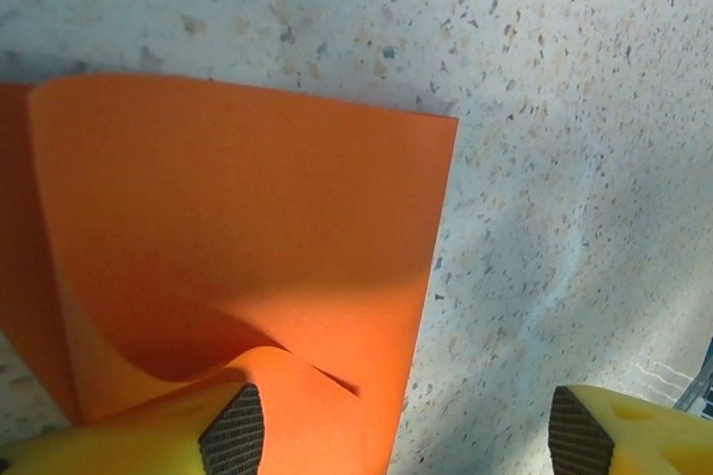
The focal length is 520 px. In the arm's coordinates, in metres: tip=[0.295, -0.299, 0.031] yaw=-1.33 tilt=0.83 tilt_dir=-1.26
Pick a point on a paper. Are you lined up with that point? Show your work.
Paper: at (237, 230)
Spot straight below the gripper: (329, 355)
Offset right in the picture ≈ -0.016 m
Offset up in the picture ≈ 0.035 m
Picture right, in the arm's axes = (cos(yaw), sin(yaw)) = (cos(-1.33), sin(-1.33)) = (0.238, -0.971)
Picture up, in the arm's axes = (-sin(yaw), cos(yaw)) = (0.971, 0.238)
Move = offset right · picture right + offset up · picture up = -0.016 · (0.238, -0.971) + 0.035 · (0.971, 0.238) = (0.030, 0.024) m
Target = tip + move = (0.295, -0.299) + (0.030, 0.024) = (0.325, -0.275) m
Length of the move = √(0.030² + 0.024²) = 0.038 m
Lined up (within 0.02 m)? 0.038 ≥ 0.02, so no
